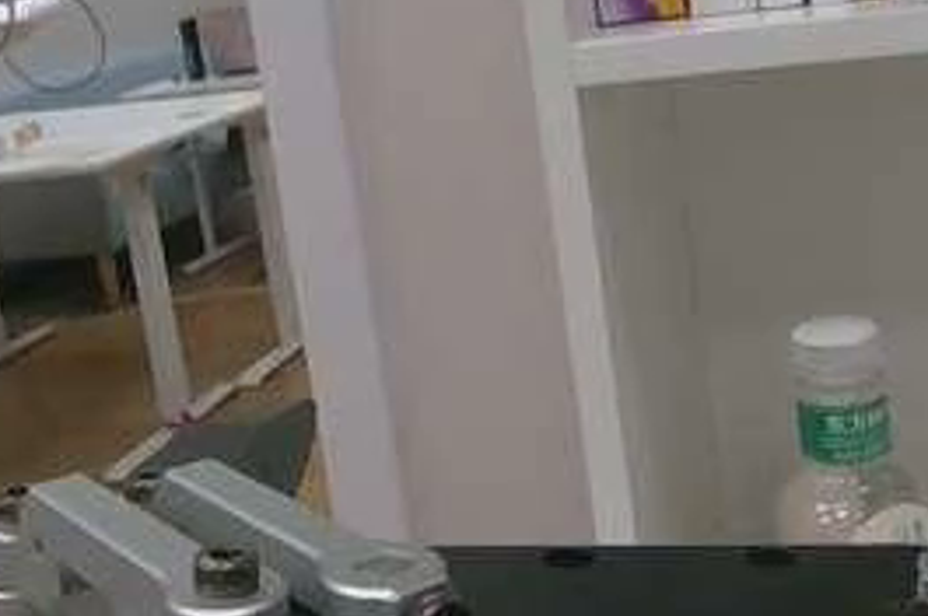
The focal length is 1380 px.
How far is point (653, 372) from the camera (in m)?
0.69
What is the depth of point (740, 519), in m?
0.86
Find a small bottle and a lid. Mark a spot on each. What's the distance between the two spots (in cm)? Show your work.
Small bottle: pixel (849, 495), depth ~ 60.6 cm
Lid: pixel (831, 351), depth ~ 60.1 cm
Difference in the image plane ~ 6.5 cm
Depth difference = 60.6 - 60.1 = 0.5 cm
Total distance = sqrt(difference in the image plane**2 + depth difference**2) = sqrt(6.5**2 + 0.5**2) = 6.5 cm
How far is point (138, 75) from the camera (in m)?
4.78
